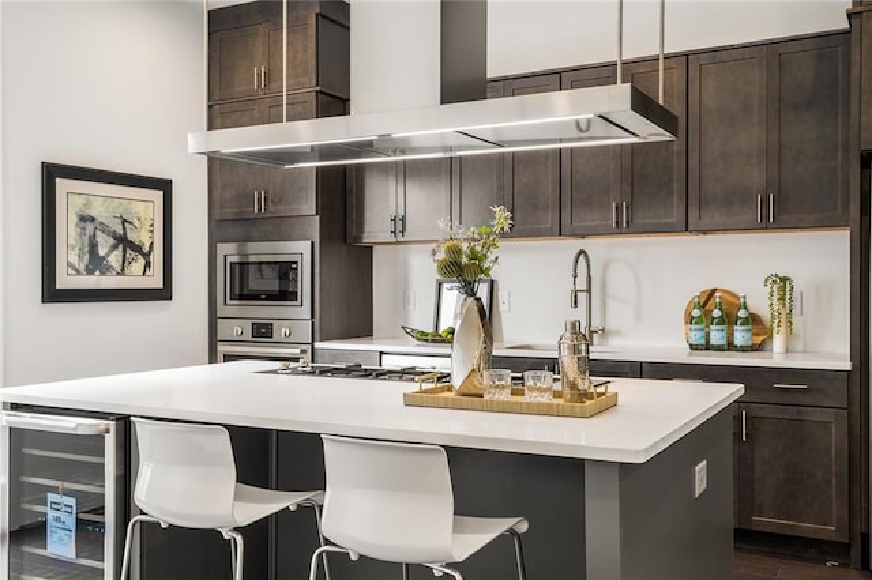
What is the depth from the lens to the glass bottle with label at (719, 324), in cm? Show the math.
Opposite edges: (718, 292), (718, 350)
Actual span parallel to the image plane ≈ 29.9 cm
Span in pixels = 350 - 292 = 58 px
Focal length ≈ 860 px
Depth = focal length × actual span / span in pixels = 860 × 29.9 / 58 = 443.3 cm
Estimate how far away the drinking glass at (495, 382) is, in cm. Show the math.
Opposite edges: (497, 368), (497, 400)
Actual span parallel to the image plane ≈ 9.1 cm
Span in pixels = 400 - 368 = 32 px
Depth = focal length × actual span / span in pixels = 860 × 9.1 / 32 = 244.6 cm
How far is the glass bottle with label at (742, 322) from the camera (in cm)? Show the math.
Opposite edges: (743, 294), (742, 350)
Actual span parallel to the image plane ≈ 28.4 cm
Span in pixels = √((743 - 742)² + (350 - 294)²) = 56 px
Depth = focal length × actual span / span in pixels = 860 × 28.4 / 56 = 436.1 cm
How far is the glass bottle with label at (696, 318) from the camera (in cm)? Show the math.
Opposite edges: (696, 294), (696, 349)
Actual span parallel to the image plane ≈ 28.6 cm
Span in pixels = 349 - 294 = 55 px
Depth = focal length × actual span / span in pixels = 860 × 28.6 / 55 = 447.2 cm
